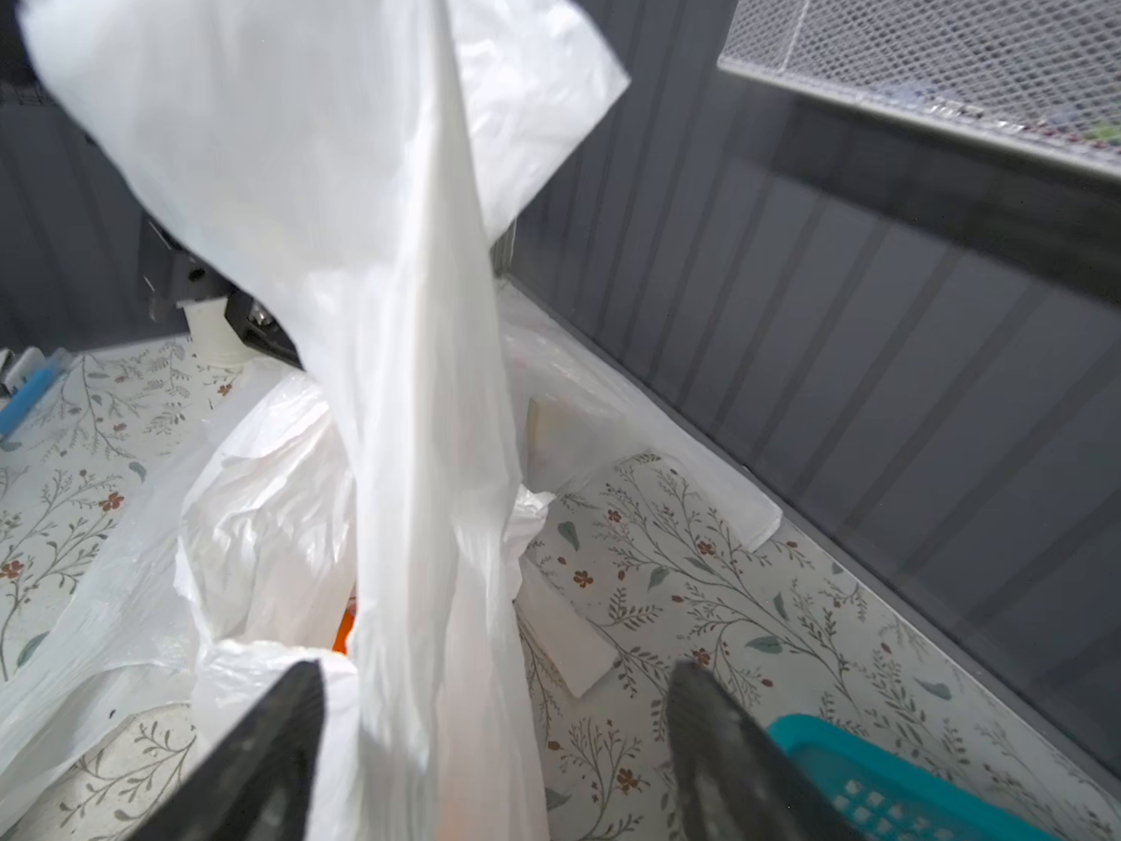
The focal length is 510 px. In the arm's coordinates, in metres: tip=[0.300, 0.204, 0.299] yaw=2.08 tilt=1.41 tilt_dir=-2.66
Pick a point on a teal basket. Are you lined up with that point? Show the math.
Teal basket: pixel (911, 813)
Where the gripper would land if it went straight down: below the picture
Gap right in the picture ≈ 0.240 m
Gap up in the picture ≈ 0.050 m
Picture right, in the arm's axes = (cos(yaw), sin(yaw)) = (cos(2.08), sin(2.08)) = (-0.487, 0.873)
Picture up, in the arm's axes = (-sin(yaw), cos(yaw)) = (-0.873, -0.487)
Move = gap right × picture right + gap up × picture up = 0.240 × (-0.487, 0.873) + 0.050 × (-0.873, -0.487) = (-0.161, 0.185) m
Target = tip + move = (0.300, 0.204) + (-0.161, 0.185) = (0.139, 0.389) m
Distance to move = √((-0.161)² + 0.185²) = 0.245 m
Lined up (within 0.02 m)? 0.245 ≥ 0.02, so no
